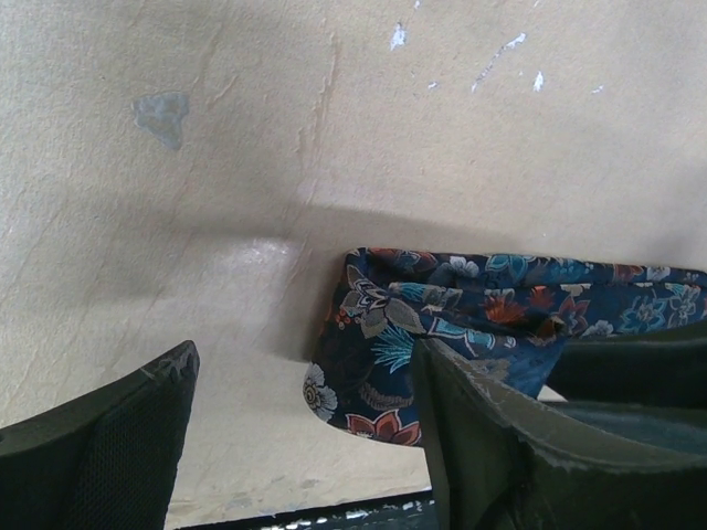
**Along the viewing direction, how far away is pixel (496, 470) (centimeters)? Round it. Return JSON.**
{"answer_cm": 9}

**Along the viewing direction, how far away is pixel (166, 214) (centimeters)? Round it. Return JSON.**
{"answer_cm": 16}

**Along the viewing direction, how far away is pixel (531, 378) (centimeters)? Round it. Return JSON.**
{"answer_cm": 19}

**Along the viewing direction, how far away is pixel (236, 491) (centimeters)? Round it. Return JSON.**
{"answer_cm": 22}

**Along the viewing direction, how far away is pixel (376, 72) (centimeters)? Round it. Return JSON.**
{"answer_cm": 17}

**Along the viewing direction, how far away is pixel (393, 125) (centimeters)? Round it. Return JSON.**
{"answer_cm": 18}

